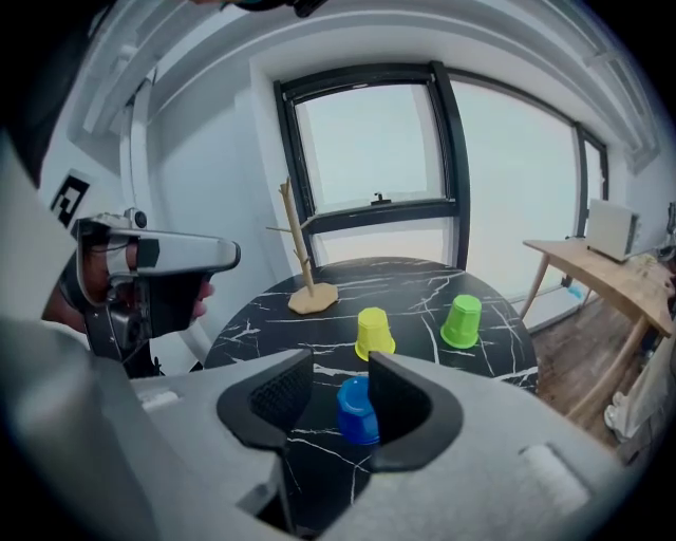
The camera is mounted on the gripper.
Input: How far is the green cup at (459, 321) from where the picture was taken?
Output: 8.8 inches
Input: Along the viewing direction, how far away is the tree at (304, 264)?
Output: 17.5 inches
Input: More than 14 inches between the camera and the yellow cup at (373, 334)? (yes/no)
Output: no
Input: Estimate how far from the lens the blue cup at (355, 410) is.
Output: 4.9 inches
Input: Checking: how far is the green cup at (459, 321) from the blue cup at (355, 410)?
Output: 8.5 inches
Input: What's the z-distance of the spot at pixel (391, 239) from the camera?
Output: 36.9 inches
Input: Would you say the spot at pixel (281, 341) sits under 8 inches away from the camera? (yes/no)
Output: no
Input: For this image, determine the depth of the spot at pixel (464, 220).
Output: 29.3 inches
